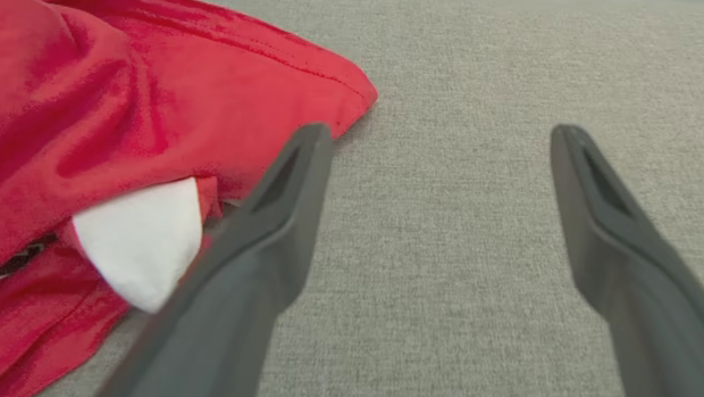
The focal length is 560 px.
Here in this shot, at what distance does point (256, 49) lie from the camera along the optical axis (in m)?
0.254

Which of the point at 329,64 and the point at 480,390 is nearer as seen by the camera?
the point at 480,390

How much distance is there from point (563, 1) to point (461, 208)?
0.206 m

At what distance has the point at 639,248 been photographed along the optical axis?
77mm

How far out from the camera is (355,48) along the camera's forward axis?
1.000 feet

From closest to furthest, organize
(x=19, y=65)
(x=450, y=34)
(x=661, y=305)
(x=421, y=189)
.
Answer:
(x=661, y=305)
(x=19, y=65)
(x=421, y=189)
(x=450, y=34)

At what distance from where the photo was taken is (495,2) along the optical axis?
34.5 centimetres

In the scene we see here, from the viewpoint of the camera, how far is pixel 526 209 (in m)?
0.224

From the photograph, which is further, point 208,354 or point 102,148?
point 102,148

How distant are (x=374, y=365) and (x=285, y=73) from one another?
5.01 inches

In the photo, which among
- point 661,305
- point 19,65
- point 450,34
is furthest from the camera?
point 450,34

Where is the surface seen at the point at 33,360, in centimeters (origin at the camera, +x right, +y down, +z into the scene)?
(-9.4, 4.7, 18.5)

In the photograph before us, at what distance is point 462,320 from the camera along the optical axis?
0.635 feet

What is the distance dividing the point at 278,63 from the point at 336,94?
0.101 feet

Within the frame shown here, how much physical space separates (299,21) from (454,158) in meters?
0.141

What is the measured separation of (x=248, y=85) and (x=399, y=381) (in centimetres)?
12.5

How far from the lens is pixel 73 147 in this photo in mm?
181

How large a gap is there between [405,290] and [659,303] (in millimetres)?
133

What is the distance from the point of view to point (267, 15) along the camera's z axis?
12.95 inches

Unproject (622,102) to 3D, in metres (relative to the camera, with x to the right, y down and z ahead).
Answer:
(0.140, -0.048, 0.271)

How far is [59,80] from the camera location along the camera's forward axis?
187 millimetres

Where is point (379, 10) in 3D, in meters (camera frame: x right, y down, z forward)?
(0.017, -0.115, 0.333)
